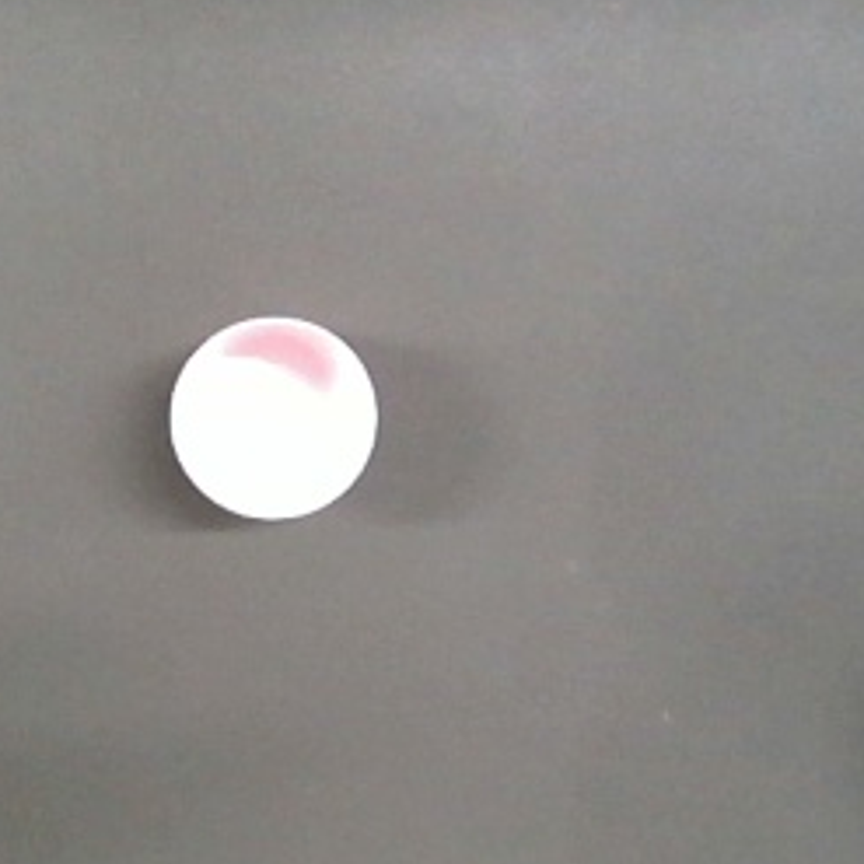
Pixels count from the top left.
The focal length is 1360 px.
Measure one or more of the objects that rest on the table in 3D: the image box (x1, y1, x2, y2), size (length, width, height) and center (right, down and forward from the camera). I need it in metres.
white round object: [171, 315, 378, 521]; [0.083, 0.080, 0.028]; [-0.066, -0.007, 0.569] m

